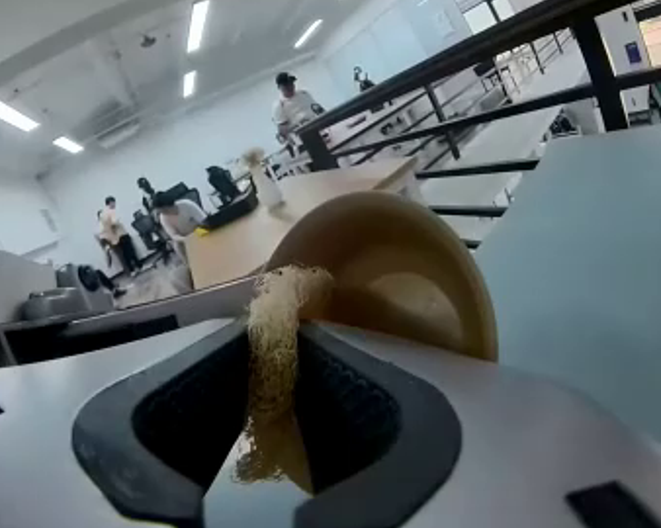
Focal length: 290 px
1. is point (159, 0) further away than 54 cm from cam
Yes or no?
Yes
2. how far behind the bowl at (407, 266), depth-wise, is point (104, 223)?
411.9 cm
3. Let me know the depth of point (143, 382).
6.6 cm
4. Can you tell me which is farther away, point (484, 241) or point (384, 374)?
Point (484, 241)
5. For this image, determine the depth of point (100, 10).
88.8 cm
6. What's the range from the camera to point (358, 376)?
8.3 cm
